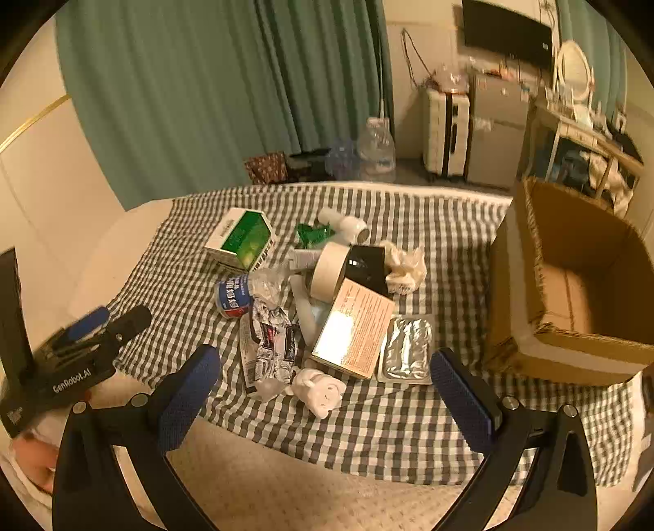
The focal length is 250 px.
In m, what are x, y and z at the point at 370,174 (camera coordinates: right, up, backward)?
(0.277, 0.640, -1.517)

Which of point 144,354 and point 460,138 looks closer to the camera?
point 144,354

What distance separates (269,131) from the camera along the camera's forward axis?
172.5cm

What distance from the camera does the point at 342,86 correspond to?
1563 mm

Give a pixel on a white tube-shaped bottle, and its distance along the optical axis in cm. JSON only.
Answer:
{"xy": [345, 224], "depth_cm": 40.8}

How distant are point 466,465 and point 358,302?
0.242 m

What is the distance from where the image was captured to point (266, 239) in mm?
420

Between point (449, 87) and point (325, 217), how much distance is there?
1413 mm

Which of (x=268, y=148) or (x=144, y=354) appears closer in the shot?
(x=144, y=354)

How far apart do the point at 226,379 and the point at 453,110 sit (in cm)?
165.8

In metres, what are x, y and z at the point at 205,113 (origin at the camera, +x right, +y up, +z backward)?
(-0.639, 0.843, -1.012)

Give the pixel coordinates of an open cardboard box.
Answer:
(572,286)

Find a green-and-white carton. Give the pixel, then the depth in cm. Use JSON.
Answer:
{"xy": [243, 239], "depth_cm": 37.1}

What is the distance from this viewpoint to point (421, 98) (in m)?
1.383

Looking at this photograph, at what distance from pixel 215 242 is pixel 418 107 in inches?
72.77

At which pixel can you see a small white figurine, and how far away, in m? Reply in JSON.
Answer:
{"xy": [321, 391], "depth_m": 0.256}

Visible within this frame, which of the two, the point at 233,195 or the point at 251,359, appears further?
the point at 233,195

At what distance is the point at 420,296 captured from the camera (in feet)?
1.122

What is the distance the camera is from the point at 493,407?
0.061 meters

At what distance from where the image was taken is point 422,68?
125.4 centimetres

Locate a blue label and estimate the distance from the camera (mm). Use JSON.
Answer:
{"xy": [237, 295], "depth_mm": 343}

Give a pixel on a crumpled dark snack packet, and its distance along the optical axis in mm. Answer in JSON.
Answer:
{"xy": [267, 347], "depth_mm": 285}

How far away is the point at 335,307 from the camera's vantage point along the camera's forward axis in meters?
0.293
